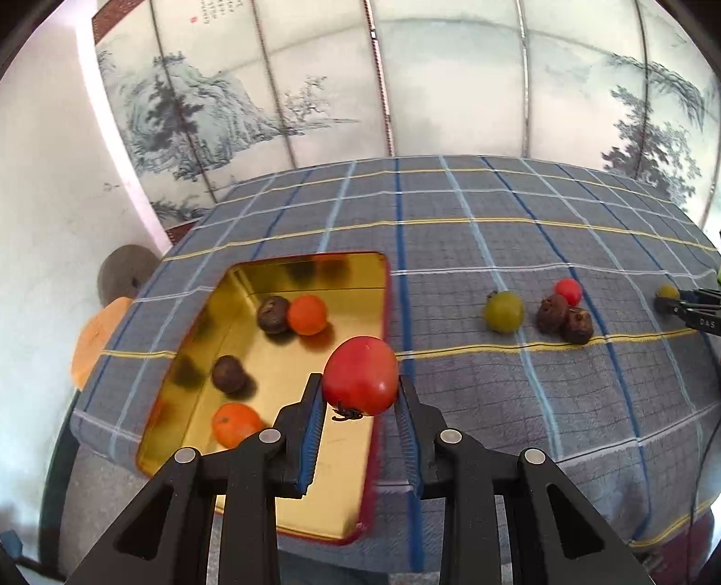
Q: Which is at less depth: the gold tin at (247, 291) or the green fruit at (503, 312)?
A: Going with the green fruit.
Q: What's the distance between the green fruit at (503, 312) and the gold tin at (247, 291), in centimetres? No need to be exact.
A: Close to 27 cm.
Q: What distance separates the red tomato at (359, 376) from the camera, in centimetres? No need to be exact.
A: Looks like 10 cm.
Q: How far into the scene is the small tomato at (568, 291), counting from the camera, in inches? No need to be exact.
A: The depth is 9 in.
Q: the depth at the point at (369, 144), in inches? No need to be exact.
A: 37 in, roughly.
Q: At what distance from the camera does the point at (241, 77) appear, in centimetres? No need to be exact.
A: 87 cm or so.
